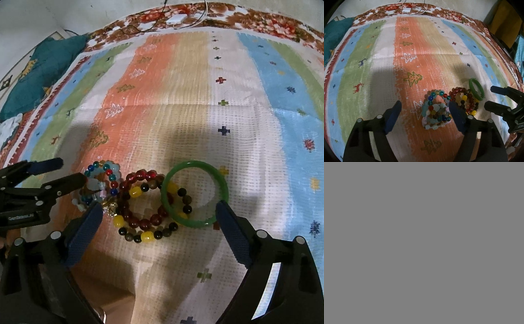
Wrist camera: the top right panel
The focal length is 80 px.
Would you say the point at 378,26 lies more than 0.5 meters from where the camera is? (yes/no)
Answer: no
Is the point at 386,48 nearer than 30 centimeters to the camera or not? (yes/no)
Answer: yes
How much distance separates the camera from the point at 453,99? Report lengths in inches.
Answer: 6.5 inches or so.
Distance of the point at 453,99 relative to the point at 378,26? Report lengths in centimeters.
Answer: 48.1 centimeters or so.
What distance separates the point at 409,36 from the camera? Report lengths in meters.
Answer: 0.251 meters, roughly.
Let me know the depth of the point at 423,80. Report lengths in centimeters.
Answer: The camera is 17.4 centimeters from the point at 423,80.
